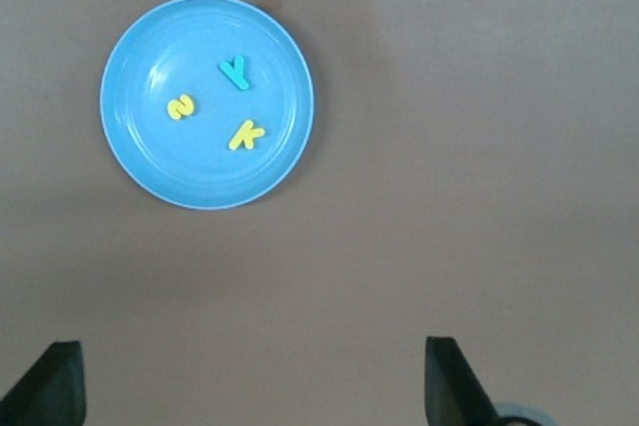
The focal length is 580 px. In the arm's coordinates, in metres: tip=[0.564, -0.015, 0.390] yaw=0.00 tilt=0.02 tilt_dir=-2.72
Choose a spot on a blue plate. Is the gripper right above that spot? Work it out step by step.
Blue plate: at (210, 49)
Going straight down, the gripper lands at: (292, 158)
Error right in the picture ≈ -0.076 m
Error up in the picture ≈ 0.103 m
Picture right, in the arm's axes = (cos(yaw), sin(yaw)) = (cos(0.00), sin(0.00)) = (1.000, 0.000)
Picture up, in the arm's axes = (-sin(yaw), cos(yaw)) = (0.000, 1.000)
Move = error right × picture right + error up × picture up = -0.076 × (1.000, 0.000) + 0.103 × (0.000, 1.000) = (-0.076, 0.103) m
New position = tip + move = (0.564, -0.015) + (-0.076, 0.103) = (0.488, 0.088) m
Length of the move = √((-0.076)² + 0.103²) = 0.128 m
Lined up (within 0.02 m)? 0.128 ≥ 0.02, so no
